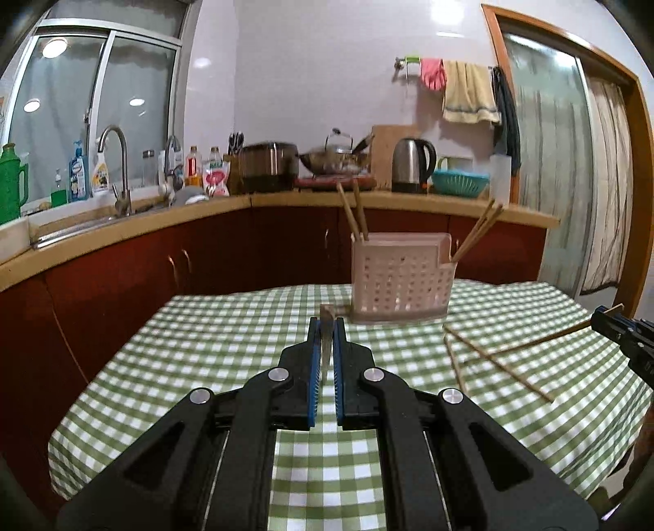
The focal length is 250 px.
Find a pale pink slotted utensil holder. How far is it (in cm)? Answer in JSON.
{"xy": [403, 273], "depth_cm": 38.8}
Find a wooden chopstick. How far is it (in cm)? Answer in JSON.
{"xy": [478, 349], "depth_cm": 32.2}
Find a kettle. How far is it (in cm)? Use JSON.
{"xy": [412, 170], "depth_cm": 88.3}
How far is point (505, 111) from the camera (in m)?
0.829
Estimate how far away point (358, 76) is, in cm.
111.3
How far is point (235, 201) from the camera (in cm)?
84.4
